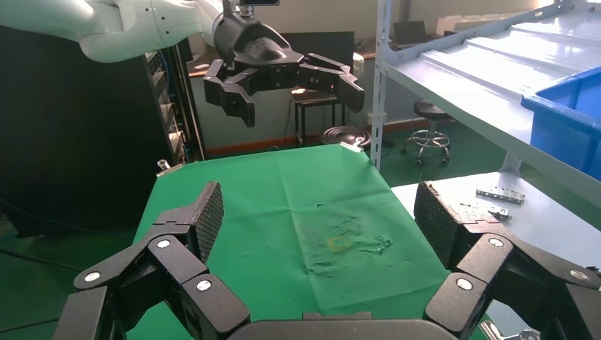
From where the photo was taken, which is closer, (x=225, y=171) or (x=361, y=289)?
(x=361, y=289)

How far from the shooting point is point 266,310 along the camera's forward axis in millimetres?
541

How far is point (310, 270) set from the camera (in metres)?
0.612

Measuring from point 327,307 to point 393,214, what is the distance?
0.298 meters

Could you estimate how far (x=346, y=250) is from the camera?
0.654m

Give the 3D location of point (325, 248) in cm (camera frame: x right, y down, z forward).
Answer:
(4.9, 16.0, 66.2)

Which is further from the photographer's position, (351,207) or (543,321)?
(351,207)

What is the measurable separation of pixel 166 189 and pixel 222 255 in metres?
0.337

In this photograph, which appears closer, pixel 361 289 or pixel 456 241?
pixel 456 241

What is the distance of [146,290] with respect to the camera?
0.312 ft

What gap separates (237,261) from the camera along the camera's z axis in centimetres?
64.1

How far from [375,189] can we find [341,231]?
0.622 feet

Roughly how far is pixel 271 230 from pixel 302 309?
0.707 ft

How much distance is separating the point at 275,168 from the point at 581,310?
0.876m

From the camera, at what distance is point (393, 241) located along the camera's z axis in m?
0.669

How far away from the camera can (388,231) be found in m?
0.695

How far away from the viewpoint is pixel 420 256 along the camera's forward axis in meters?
0.629

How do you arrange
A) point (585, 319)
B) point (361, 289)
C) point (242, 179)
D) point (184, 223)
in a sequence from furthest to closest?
point (242, 179)
point (361, 289)
point (184, 223)
point (585, 319)

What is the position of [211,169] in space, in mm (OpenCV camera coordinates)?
(-279, -12, 949)

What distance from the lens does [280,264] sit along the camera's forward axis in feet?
2.061

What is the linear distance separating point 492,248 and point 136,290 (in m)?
0.110

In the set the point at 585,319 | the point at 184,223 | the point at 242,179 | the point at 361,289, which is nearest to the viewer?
the point at 585,319

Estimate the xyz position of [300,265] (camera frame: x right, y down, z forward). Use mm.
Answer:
(-5, 186, 622)
